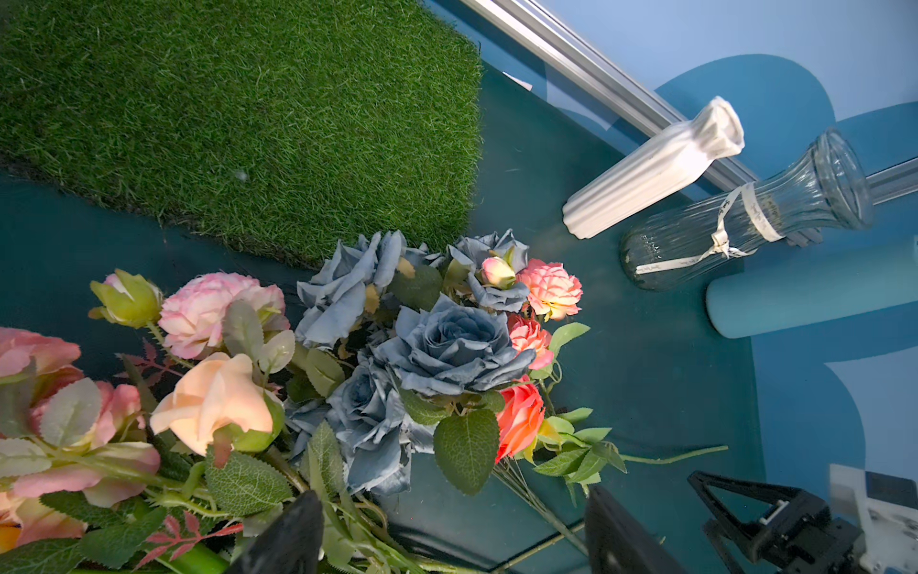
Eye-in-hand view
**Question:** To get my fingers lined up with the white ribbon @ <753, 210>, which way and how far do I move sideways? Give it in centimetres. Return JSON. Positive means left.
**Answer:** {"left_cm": -31.5}

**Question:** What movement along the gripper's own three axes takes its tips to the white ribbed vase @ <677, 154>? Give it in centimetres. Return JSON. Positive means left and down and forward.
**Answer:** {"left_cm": -21.2, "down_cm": -7.5, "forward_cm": 27.0}

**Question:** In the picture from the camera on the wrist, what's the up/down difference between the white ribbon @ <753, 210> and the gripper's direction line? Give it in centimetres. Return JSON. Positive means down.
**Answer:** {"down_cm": -2.6}

